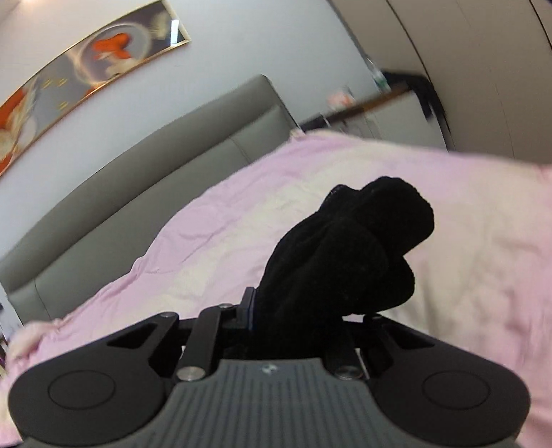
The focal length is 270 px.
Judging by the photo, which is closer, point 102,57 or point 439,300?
point 439,300

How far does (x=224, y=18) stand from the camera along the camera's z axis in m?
1.279

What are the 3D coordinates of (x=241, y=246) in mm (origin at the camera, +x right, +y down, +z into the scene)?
(-67, 44, 520)

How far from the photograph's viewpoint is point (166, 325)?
3.13 inches

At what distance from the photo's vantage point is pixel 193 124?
121.2 centimetres

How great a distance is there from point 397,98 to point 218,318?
1.575m

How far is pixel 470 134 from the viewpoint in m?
1.317

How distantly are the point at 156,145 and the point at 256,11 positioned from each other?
111.5 centimetres

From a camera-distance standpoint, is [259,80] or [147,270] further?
[259,80]

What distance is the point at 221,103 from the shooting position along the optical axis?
1269 millimetres

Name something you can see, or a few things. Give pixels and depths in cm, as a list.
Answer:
- pants (348,250): 7.6 cm
- bed (209,221): 77.7 cm

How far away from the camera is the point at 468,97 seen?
116.0 cm

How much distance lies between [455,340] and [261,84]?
147.3cm

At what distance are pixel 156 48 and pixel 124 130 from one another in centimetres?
51.7

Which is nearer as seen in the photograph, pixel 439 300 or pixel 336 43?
pixel 439 300

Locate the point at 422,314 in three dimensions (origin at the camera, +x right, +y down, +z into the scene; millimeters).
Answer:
(124, 75, 192)

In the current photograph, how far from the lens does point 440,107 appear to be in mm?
1358

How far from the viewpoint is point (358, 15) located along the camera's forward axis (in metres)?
1.391
